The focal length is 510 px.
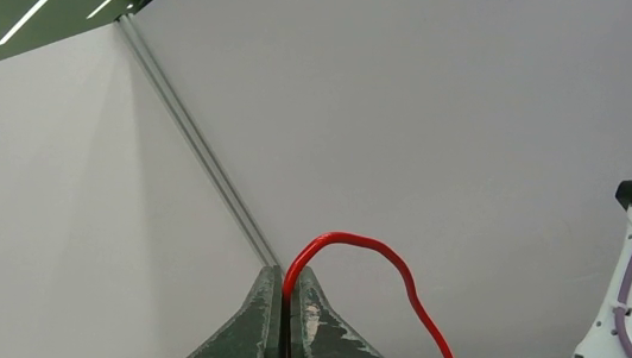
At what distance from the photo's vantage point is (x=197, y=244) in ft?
3.431

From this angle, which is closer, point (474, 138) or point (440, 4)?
point (440, 4)

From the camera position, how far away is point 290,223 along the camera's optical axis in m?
1.116

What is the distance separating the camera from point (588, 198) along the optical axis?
0.847 m

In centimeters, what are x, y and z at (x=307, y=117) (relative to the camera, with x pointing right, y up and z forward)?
(-1.8, 11.6, 98.4)

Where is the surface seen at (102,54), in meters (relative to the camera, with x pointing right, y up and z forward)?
(-0.423, 0.246, 1.011)

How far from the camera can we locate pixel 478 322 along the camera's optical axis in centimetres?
103.8

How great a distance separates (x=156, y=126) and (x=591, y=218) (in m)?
0.829

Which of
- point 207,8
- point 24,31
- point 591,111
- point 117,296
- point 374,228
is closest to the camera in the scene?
point 591,111

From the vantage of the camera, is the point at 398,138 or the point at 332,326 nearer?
the point at 332,326

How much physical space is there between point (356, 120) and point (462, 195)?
0.233m

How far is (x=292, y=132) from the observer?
101.1 centimetres

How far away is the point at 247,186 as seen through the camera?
111.7 cm

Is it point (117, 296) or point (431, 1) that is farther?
point (117, 296)

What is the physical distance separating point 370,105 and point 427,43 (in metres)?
0.145

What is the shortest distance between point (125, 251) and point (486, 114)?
0.666m

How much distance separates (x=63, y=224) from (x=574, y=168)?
836mm

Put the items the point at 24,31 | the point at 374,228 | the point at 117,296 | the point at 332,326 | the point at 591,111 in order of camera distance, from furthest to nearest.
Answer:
the point at 24,31 → the point at 374,228 → the point at 117,296 → the point at 591,111 → the point at 332,326

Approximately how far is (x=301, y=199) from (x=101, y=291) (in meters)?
0.431

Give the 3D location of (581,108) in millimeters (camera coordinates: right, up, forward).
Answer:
(397, 104, 791)

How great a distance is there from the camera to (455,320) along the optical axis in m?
1.060

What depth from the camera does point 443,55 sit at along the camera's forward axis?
0.835 meters

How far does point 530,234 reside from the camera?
0.913 meters
